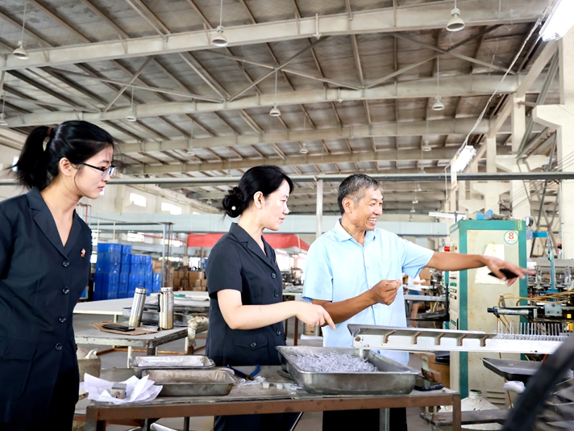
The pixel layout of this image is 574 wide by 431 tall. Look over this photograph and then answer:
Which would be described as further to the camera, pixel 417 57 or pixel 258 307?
pixel 417 57

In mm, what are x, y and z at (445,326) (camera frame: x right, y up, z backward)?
(1637, -1145, -4610)

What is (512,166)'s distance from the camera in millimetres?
8578

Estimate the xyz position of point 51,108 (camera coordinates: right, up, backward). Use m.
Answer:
(-5.38, 2.44, -10.23)

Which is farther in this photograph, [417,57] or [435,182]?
[435,182]

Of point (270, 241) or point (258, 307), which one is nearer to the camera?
point (258, 307)

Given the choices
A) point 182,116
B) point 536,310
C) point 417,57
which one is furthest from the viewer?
point 182,116

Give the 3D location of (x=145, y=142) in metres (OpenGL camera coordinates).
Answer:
(-3.90, 2.01, -12.32)

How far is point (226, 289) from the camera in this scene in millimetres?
1390

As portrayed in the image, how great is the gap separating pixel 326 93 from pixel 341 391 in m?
8.10

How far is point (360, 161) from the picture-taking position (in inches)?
533

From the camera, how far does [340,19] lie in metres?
6.17

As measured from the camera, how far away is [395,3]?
5.95 metres

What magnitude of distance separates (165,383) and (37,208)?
61 centimetres

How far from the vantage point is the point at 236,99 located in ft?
30.1

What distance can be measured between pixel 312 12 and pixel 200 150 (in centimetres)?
730

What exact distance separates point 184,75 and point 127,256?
3.89 metres

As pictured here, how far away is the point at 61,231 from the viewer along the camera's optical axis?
51.4 inches

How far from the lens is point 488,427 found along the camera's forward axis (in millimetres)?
2400

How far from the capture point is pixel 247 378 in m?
1.28

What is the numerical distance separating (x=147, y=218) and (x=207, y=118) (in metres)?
3.19

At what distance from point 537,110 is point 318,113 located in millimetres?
5260

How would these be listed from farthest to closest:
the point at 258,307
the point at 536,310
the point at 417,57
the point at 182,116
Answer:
the point at 182,116
the point at 417,57
the point at 536,310
the point at 258,307
